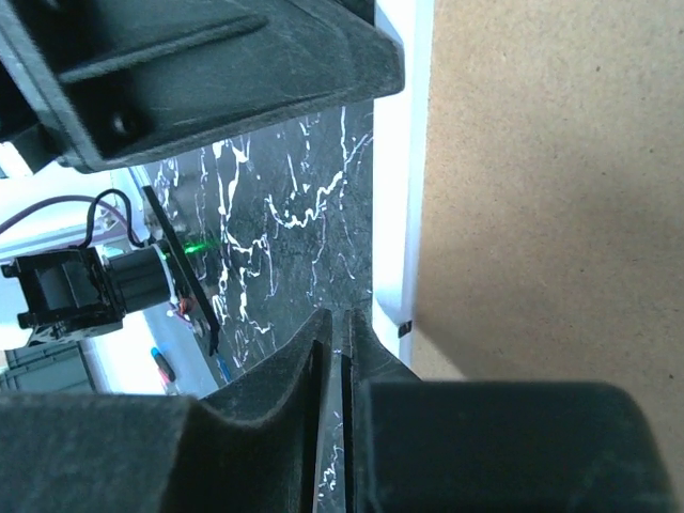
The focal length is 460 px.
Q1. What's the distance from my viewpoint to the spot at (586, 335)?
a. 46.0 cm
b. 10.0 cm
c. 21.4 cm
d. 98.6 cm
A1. b.

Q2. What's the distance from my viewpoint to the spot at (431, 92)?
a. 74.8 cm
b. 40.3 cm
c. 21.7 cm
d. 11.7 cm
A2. d.

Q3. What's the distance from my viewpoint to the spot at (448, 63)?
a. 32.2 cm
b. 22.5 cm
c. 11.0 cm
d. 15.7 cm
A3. c.

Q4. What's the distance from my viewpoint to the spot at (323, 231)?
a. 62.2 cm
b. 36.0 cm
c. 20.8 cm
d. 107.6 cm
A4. c.

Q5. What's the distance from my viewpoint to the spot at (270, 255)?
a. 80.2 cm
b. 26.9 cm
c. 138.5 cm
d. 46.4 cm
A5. b.

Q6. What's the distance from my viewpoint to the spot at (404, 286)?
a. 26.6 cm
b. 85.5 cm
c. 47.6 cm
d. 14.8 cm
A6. d.

